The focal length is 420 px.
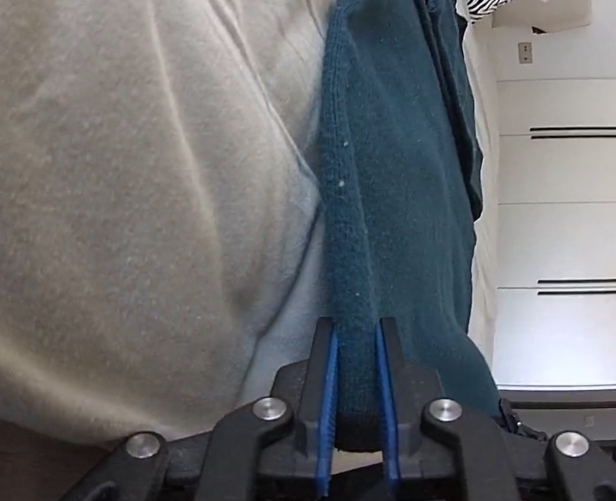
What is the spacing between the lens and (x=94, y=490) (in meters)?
0.059

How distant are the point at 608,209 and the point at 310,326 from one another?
2.252 metres

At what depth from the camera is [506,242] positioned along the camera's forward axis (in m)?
1.957

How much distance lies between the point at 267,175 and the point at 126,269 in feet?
0.184

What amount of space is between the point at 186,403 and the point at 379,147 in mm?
146

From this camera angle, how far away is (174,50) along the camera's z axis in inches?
3.21

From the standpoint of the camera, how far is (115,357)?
0.073 metres

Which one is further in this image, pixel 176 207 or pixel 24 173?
pixel 176 207

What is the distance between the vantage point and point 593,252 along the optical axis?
1.735 metres

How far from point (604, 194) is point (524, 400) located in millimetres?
1151

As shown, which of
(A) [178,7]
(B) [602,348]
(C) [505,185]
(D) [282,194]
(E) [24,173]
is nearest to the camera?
(E) [24,173]

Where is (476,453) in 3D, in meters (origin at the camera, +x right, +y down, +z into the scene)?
(0.029, 0.037, 0.065)

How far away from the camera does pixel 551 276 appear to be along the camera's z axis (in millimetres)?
1803

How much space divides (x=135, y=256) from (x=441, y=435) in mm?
68

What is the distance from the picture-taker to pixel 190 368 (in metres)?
0.093

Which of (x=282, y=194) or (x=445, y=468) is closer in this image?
(x=445, y=468)

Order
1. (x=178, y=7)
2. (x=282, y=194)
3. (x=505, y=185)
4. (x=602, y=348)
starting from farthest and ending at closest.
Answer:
(x=505, y=185) > (x=602, y=348) > (x=282, y=194) > (x=178, y=7)

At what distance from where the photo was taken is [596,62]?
6.261 feet

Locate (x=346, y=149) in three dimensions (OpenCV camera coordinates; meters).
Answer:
(0.014, -0.036, 0.148)

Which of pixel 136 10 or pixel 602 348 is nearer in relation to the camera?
pixel 136 10

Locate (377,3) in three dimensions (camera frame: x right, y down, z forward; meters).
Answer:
(0.035, -0.136, 0.199)

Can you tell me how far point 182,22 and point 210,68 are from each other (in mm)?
14

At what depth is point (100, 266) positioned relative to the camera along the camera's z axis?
0.069 m
